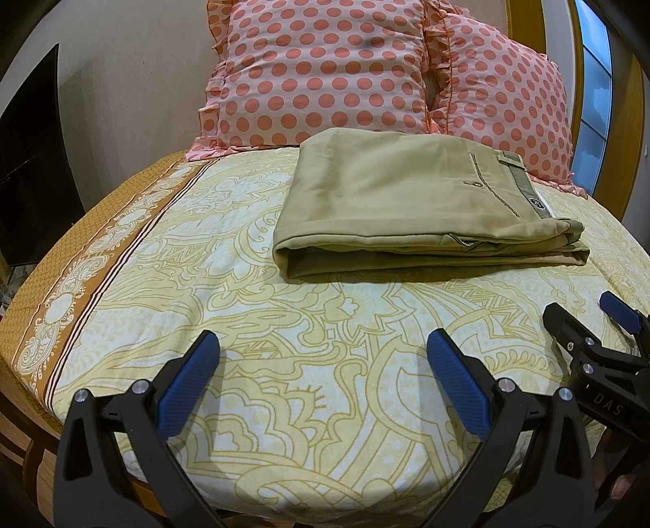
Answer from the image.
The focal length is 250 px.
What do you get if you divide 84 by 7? It's 12.
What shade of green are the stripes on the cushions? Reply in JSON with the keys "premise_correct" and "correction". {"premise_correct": false, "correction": "The cushions have no green stripes; they have coral-pink polka dots on a pale pink background."}
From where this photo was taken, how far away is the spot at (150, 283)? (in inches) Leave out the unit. 5.9
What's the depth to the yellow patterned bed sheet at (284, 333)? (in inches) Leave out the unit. 4.9
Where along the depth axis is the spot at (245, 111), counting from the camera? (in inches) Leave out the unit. 15.0
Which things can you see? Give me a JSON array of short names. ["folded khaki garment", "yellow and white patterned sheet", "polka dot cushions", "black gripper fingers with blue pads", "dark panel", "pale wall"]
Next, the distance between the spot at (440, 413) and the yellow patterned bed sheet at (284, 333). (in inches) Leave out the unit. 3.4
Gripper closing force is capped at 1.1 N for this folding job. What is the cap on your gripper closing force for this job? My gripper closing force is capped at 1.1 N.
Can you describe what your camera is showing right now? I'm looking at a bed or similar padded surface covered with a yellow and white patterned sheet, with a folded khaki garment lying on it. Two ruffled cushions rest at the back against a pale wall. Black gripper parts with blue pads reach in from the bottom and right of the view.
